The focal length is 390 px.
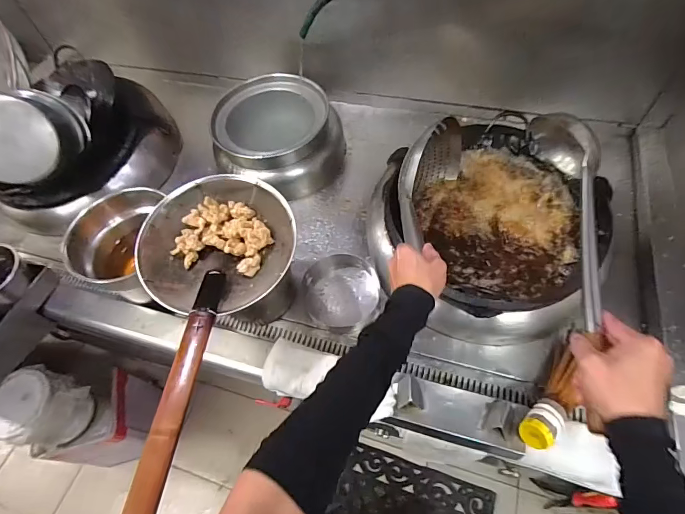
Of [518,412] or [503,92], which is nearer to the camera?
[518,412]

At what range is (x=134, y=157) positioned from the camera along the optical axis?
1.09 metres

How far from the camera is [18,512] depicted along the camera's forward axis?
138.3 centimetres

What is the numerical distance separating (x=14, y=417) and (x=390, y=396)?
1010mm

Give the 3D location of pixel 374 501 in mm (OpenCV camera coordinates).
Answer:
(108, 819, 1313)

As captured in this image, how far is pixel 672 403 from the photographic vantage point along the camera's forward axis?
70.0 cm

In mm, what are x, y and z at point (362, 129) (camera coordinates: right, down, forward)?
(65, -409, 1252)

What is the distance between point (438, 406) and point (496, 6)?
0.98 meters

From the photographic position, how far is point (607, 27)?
959 millimetres

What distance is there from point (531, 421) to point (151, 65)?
1554mm

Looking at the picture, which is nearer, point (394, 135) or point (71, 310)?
point (71, 310)

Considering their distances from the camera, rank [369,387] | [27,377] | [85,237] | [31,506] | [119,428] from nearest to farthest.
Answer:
[369,387] < [85,237] < [27,377] < [119,428] < [31,506]

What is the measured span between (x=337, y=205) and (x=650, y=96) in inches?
33.17

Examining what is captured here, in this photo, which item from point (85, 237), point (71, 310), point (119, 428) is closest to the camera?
point (85, 237)

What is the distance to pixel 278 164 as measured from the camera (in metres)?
1.06

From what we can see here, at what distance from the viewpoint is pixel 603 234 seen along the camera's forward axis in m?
0.77

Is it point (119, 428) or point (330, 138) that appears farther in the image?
point (119, 428)

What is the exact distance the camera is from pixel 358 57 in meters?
1.14

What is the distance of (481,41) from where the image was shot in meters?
1.06

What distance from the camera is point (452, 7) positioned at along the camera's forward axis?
3.378 feet

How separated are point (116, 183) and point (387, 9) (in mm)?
880

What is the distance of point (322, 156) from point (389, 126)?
31.1 centimetres

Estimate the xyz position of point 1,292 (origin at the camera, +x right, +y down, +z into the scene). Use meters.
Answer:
(-0.706, 0.074, 0.811)
